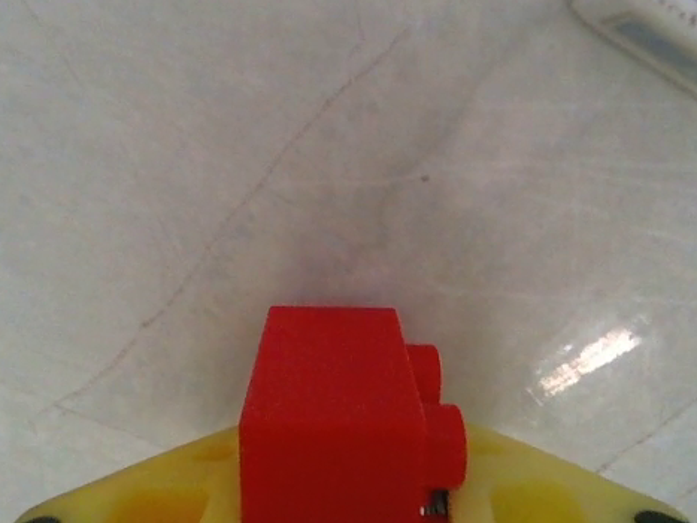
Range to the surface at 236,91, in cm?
About 8.4 cm from the camera.
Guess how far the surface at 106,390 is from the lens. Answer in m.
Roughly 0.100 m.
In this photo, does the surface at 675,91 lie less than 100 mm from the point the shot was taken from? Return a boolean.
True
